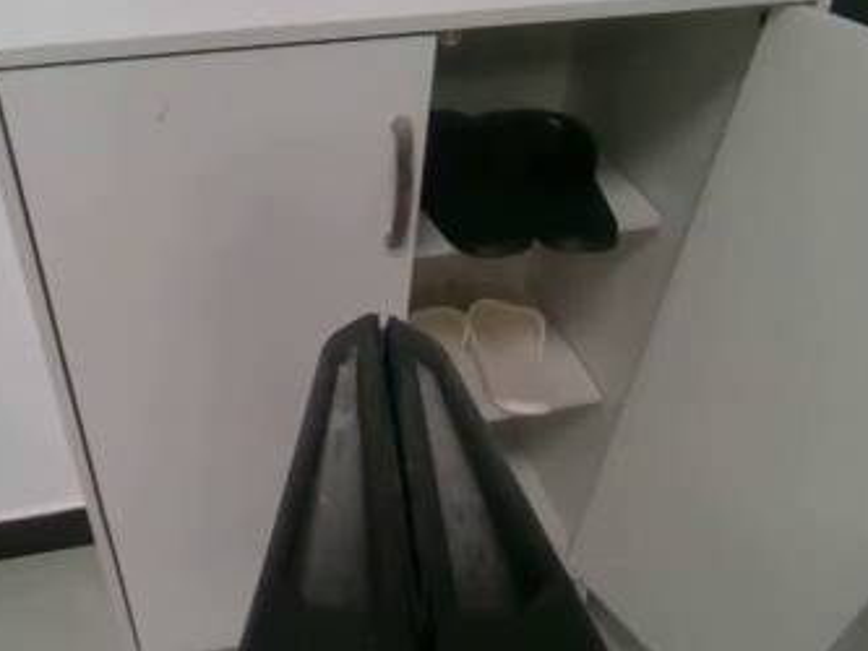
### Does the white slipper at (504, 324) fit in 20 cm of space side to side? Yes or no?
Yes.

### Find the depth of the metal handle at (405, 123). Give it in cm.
56.1 cm.

